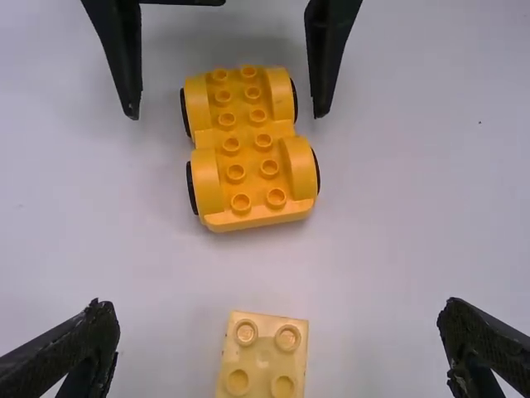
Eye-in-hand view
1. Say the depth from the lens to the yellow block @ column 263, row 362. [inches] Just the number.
4.6
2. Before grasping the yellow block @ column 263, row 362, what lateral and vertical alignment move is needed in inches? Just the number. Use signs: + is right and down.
[-0.1, 1.2]
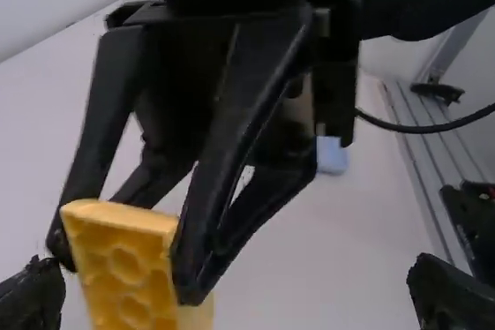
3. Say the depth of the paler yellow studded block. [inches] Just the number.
3.3
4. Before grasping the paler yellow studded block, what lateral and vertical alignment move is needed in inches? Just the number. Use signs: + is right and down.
[-1.1, -0.6]
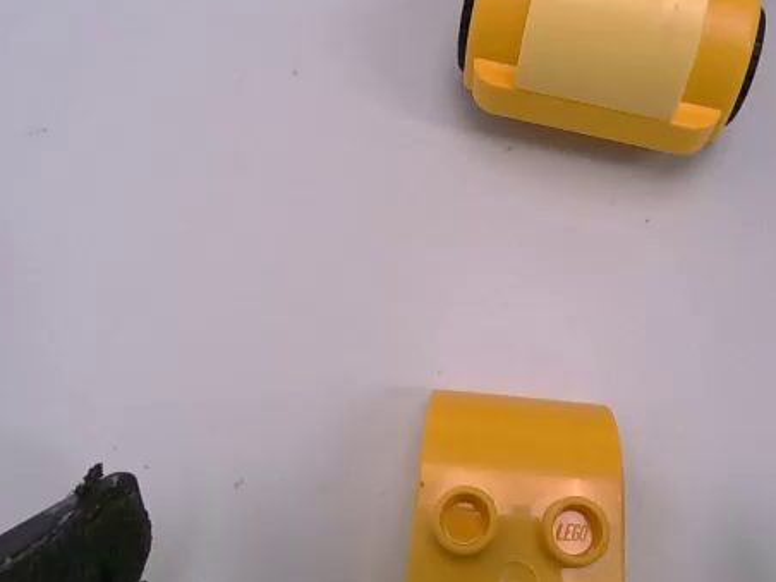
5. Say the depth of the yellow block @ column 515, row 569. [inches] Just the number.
3.7
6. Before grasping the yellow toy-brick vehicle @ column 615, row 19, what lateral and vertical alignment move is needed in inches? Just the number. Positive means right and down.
[1.0, -2.4]
